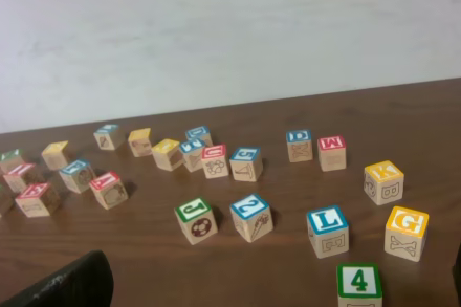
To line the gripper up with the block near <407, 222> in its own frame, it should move 11 cm to the right and 10 cm down.
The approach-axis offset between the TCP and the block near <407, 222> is 17 cm.
